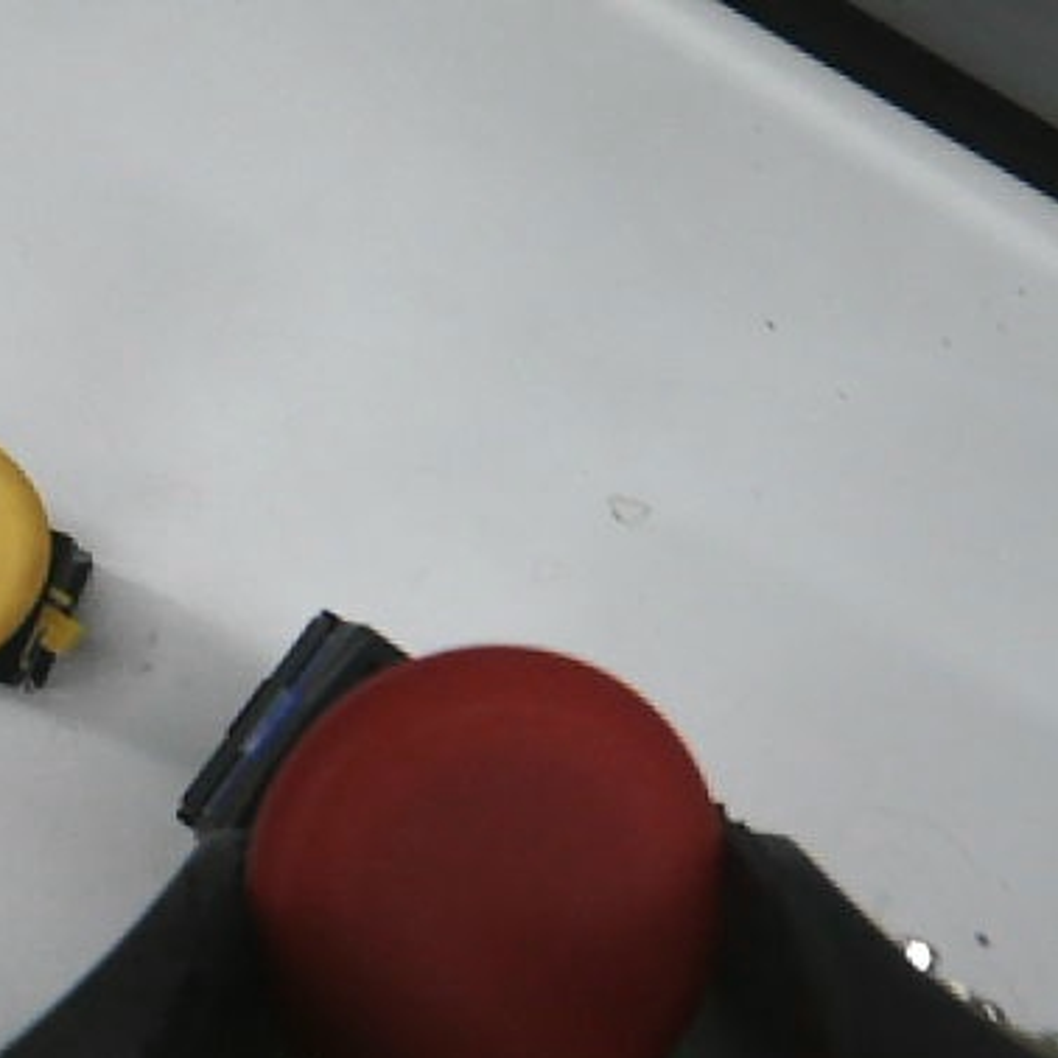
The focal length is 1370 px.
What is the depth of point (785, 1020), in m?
0.099
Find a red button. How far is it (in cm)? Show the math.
Position in the image: (491, 838)
Edges: (270, 953), (719, 837)
Apparent size = √((719 - 270)² + (953 - 837)²) = 464 px
Actual size ≈ 3.8 cm
Depth = focal length · actual size / apparent size = 1370 · 3.8 / 464 = 11.2 cm
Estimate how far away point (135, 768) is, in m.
0.276
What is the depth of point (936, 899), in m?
0.303
